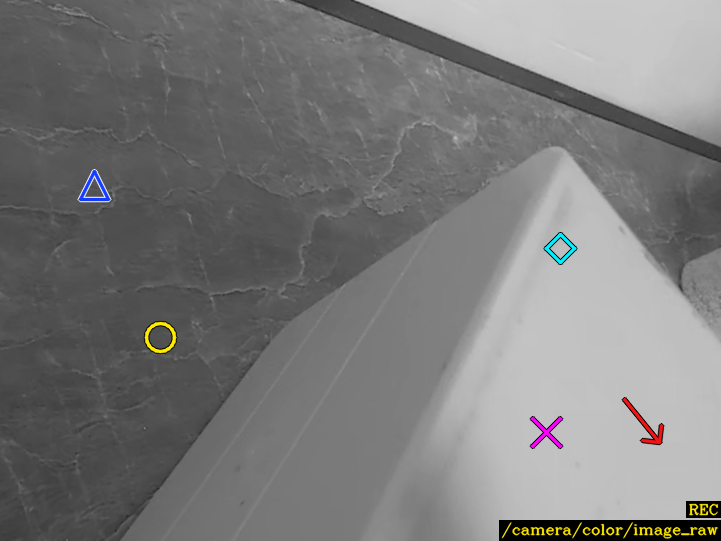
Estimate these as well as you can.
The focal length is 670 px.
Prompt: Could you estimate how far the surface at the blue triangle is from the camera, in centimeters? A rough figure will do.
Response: About 28 cm

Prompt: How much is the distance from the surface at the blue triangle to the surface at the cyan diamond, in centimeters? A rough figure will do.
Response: About 20 cm

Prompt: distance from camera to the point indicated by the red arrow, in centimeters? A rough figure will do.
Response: About 15 cm

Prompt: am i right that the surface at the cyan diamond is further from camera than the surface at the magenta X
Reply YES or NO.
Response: YES

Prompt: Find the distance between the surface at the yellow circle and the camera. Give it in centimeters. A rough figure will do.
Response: About 27 cm

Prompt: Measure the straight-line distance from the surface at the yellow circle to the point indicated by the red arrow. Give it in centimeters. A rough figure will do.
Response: About 19 cm

